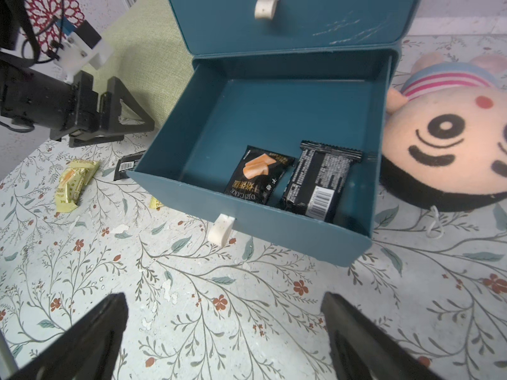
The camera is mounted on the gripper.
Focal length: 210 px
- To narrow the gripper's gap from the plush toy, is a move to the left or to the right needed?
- Right
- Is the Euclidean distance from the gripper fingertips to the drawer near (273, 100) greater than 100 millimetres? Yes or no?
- Yes
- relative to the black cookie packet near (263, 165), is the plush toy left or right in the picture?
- Right
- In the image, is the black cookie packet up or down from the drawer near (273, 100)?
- Down
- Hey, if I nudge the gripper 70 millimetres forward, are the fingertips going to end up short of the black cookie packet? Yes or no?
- Yes
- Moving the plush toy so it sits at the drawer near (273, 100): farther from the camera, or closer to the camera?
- Farther
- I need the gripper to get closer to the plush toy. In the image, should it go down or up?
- Up
